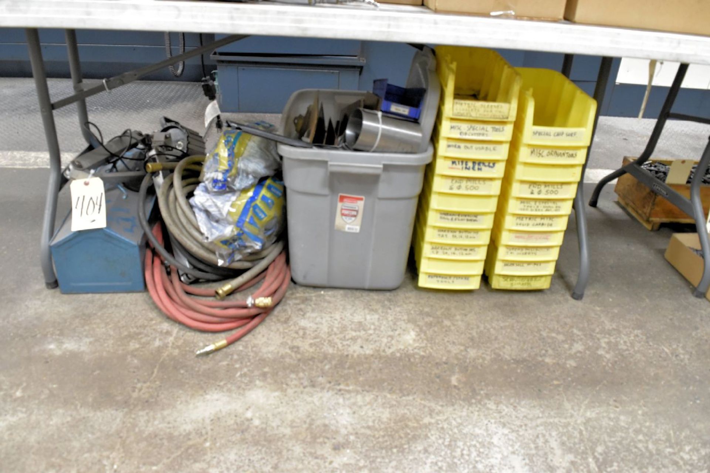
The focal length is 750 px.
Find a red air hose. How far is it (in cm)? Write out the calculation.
Location: (213, 308)
Opposite edges: (148, 290), (274, 306)
Apparent span = √((274 − 148)² + (306 − 290)²) = 127 px
Actual span ≈ 33.9 cm
Distance = focal length × actual span / apparent span = 750 × 33.9 / 127 = 200.2 cm
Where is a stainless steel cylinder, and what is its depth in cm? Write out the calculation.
Location: (381, 132)
Opposite edges: (346, 128), (421, 139)
Apparent span = √((421 − 346)² + (139 − 128)²) = 76 px
Actual span ≈ 19.7 cm
Distance = focal length × actual span / apparent span = 750 × 19.7 / 76 = 194.4 cm
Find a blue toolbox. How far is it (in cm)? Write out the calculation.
Location: (103, 249)
Opposite edges: (63, 293), (151, 198)
Apparent span = √((151 − 63)² + (293 − 198)²) = 129 px
Actual span ≈ 35.0 cm
Distance = focal length × actual span / apparent span = 750 × 35.0 / 129 = 203.5 cm
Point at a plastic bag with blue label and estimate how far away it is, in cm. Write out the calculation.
Location: (240, 218)
Opposite edges: (199, 227), (284, 208)
Apparent span = √((284 − 199)² + (227 − 208)²) = 87 px
Actual span ≈ 24.2 cm
Distance = focal length × actual span / apparent span = 750 × 24.2 / 87 = 208.6 cm
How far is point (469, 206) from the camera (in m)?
2.04
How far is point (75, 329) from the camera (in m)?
1.95
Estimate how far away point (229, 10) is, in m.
1.67
